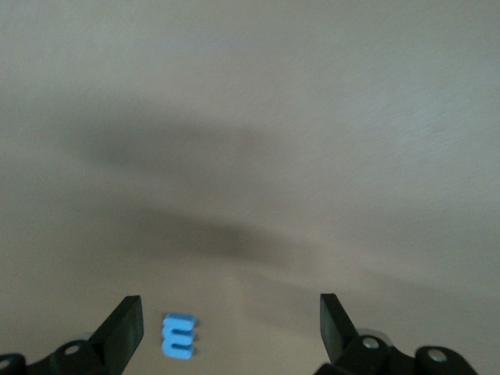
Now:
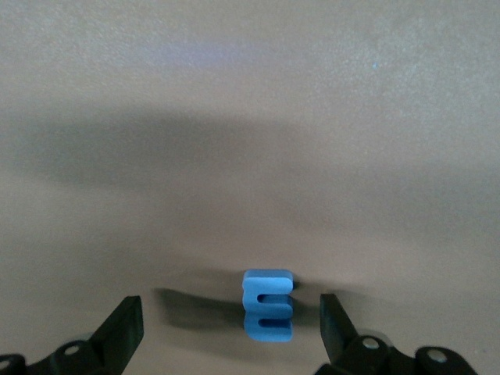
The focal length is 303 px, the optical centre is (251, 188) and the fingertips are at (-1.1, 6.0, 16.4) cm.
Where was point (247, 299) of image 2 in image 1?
[164, 331]
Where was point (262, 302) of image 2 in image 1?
[173, 333]
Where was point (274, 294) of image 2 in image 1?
[181, 329]
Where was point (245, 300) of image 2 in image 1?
[163, 331]
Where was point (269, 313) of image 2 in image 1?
[178, 342]
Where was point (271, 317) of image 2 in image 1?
[178, 344]
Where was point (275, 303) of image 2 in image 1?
[182, 334]
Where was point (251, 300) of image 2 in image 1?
[167, 332]
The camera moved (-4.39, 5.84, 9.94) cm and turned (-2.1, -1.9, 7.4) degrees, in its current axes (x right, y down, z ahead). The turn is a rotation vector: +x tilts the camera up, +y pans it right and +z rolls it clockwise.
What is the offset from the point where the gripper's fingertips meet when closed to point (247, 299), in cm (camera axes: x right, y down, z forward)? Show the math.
Match in image 1: (164, 331)
Lens distortion: small
With the camera's turn undone = (164, 331) rotated by (2.1, 1.9, -7.4) degrees = (194, 326)
Shift in x = 194 - 247 = -53 px
Pixels from centre = 194 - 251 = -57 px
Depth = (focal length * move right - pixels from centre * move ahead) / shift = (303 * (-4.39) - (-57) * 9.94) / (-53) = (-1330.17 - (-566.58)) / (-53) = -763.59 / (-53) = 14.4 cm
Right of the camera = (x - centre x) * depth / focal length = (247 - 251) * 14.4 / 303 = -0.2 cm
Down from the camera = (y - centre y) * depth / focal length = (299 - 188) * 14.4 / 303 = 5.3 cm
Offset = (right, down, depth) - fingertips = (-0.2, 5.3, 14.4) - (-1.1, 6.0, 16.4) = (0.9, -0.7, -2.0) cm
Between the fingers? yes
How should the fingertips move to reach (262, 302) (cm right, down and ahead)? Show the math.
Match in image 1: (173, 333)
Lens distortion: small
With the camera's turn undone = (173, 333) rotated by (2.1, 1.9, -7.4) degrees = (203, 327)
Shift in x = 203 - 262 = -59 px
Pixels from centre = 203 - 251 = -48 px
Depth = (focal length * move right - pixels from centre * move ahead) / shift = (303 * (-4.39) - (-48) * 9.94) / (-59) = (-1330.17 - (-477.12)) / (-59) = -853.05 / (-59) = 14.5 cm
Right of the camera = (x - centre x) * depth / focal length = (262 - 251) * 14.5 / 303 = 0.5 cm
Down from the camera = (y - centre y) * depth / focal length = (302 - 188) * 14.5 / 303 = 5.5 cm
Offset = (right, down, depth) - fingertips = (0.5, 5.5, 14.5) - (-1.1, 6.0, 16.4) = (1.6, -0.5, -1.9) cm
Between the fingers? yes
